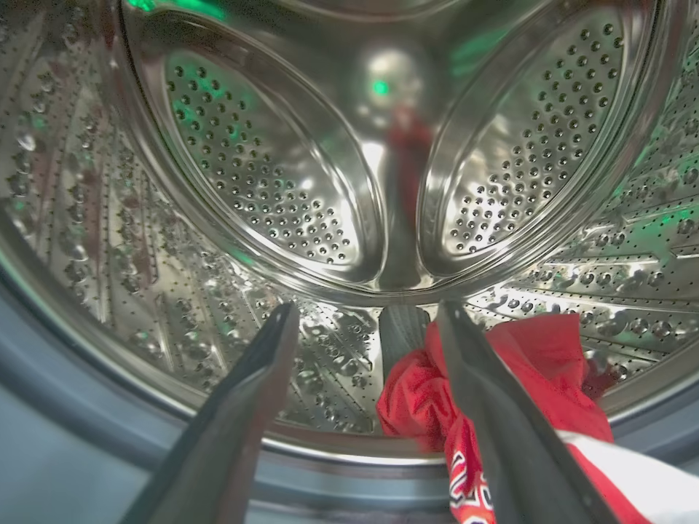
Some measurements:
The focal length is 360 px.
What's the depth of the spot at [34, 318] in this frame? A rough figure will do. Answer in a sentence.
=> The camera depth at the spot at [34, 318] is 15 cm.
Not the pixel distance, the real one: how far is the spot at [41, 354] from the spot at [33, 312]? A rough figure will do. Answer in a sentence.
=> From the spot at [41, 354] to the spot at [33, 312] it is 2 cm.
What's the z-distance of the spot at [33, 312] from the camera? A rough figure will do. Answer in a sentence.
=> The spot at [33, 312] lies at roughly 15 cm from the camera.
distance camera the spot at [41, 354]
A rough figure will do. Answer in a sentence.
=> The distance from the camera to the spot at [41, 354] is 15 cm.
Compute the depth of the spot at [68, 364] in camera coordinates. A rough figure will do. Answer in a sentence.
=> The distance from the camera to the spot at [68, 364] is 16 cm.
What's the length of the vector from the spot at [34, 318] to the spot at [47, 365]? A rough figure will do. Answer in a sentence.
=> The distance from the spot at [34, 318] to the spot at [47, 365] is 2 cm.
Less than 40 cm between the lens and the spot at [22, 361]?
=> yep
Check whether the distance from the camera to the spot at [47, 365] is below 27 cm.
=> yep
